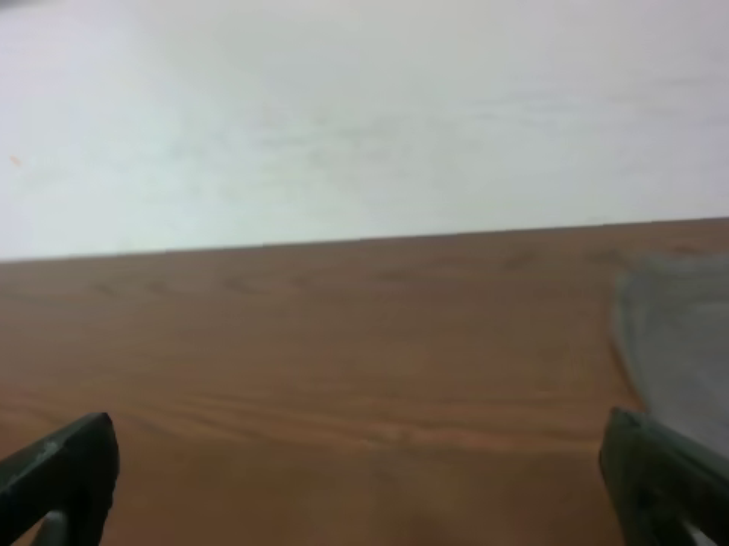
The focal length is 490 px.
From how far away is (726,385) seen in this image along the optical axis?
1.087ft

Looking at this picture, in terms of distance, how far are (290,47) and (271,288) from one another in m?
0.274

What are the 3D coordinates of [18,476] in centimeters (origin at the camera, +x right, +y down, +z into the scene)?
(-5.0, 3.0, 7.0)

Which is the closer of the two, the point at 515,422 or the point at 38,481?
the point at 38,481

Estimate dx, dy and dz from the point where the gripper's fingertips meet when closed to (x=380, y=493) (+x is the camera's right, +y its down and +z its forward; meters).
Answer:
(0.012, 0.101, 0.206)

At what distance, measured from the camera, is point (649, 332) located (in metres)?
0.395

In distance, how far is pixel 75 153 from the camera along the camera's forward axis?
0.673m

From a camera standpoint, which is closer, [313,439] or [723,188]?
[313,439]

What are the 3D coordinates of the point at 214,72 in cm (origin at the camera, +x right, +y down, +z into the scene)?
(-17.8, -24.0, 58.1)

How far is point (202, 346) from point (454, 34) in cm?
41.1

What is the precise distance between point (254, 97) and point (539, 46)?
32.2cm

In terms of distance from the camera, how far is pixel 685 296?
0.431 m

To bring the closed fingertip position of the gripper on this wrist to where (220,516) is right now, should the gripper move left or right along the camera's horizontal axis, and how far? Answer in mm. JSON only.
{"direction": "left", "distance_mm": 87}

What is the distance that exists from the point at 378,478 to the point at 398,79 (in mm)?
417

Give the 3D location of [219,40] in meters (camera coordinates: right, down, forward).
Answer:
(-0.168, -0.270, 0.563)

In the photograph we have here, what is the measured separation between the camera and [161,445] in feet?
1.203

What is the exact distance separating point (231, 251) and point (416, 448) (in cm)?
44.5

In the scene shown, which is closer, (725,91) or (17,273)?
(725,91)

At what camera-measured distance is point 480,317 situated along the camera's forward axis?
0.451 m

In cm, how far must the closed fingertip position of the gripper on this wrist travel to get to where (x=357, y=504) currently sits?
22.7

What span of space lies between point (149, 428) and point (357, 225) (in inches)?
13.82

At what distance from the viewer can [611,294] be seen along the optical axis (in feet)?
1.480

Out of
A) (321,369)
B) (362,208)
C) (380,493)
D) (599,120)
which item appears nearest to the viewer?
(380,493)

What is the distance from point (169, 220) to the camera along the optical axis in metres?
0.692

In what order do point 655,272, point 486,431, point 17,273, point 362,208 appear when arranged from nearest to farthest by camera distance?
point 486,431
point 655,272
point 362,208
point 17,273

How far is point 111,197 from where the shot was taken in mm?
694

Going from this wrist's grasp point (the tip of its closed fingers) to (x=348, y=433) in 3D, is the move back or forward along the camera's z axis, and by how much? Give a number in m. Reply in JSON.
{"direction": "forward", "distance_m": 0.254}
